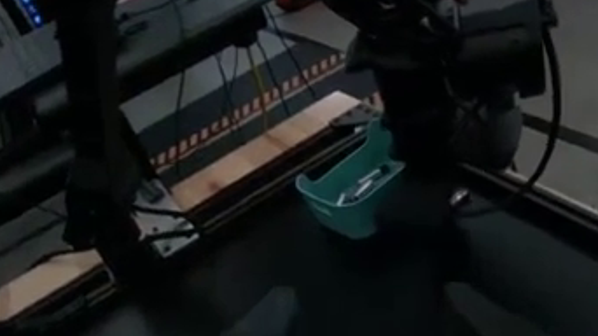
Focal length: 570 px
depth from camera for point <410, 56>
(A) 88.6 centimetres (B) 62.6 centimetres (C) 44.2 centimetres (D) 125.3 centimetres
(C)
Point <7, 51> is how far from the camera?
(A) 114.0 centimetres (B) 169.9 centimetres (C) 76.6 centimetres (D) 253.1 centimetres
(A)
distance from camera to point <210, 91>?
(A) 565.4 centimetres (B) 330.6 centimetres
(B)
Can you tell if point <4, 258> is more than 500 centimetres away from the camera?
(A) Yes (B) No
(B)
